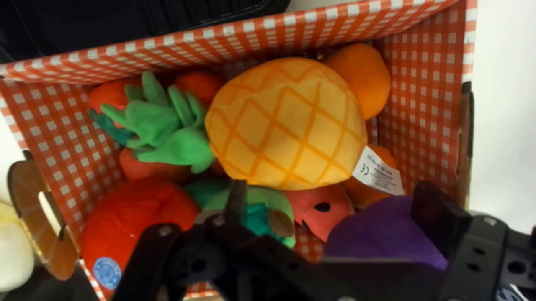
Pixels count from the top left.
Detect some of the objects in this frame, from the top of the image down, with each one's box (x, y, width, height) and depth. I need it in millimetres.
black plastic tray: [0, 0, 290, 63], 255 mm
red checkered box: [0, 0, 477, 247], 187 mm
orange plush toy: [323, 43, 68, 77], 217 mm
pale yellow object: [206, 58, 161, 132], 163 mm
orange plush toy: [173, 71, 52, 37], 221 mm
green plush toy: [100, 71, 115, 102], 196 mm
orange plush toy: [88, 78, 54, 36], 217 mm
orange plush toy: [340, 144, 57, 65], 244 mm
red plush toy: [119, 148, 72, 37], 239 mm
red plush toy: [80, 178, 120, 120], 187 mm
pink watermelon plush toy: [285, 184, 70, 58], 228 mm
green plush toy: [201, 186, 95, 62], 178 mm
purple plush toy: [325, 196, 123, 74], 171 mm
pale yellow object: [0, 203, 34, 89], 295 mm

